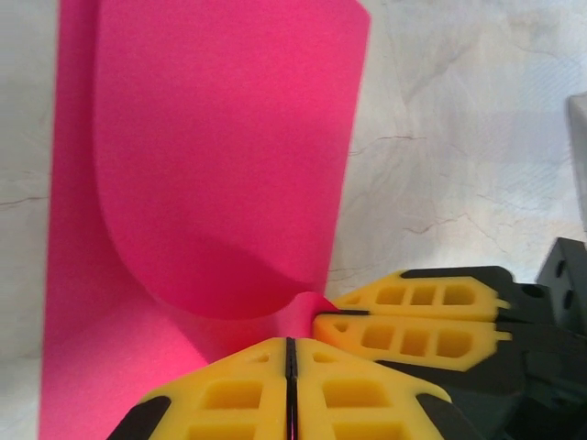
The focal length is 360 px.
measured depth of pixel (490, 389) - 4 inches
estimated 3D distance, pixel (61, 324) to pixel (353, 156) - 5 inches
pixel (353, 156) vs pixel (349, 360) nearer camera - pixel (349, 360)
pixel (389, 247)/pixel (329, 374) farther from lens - pixel (389, 247)
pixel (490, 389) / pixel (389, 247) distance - 4 inches
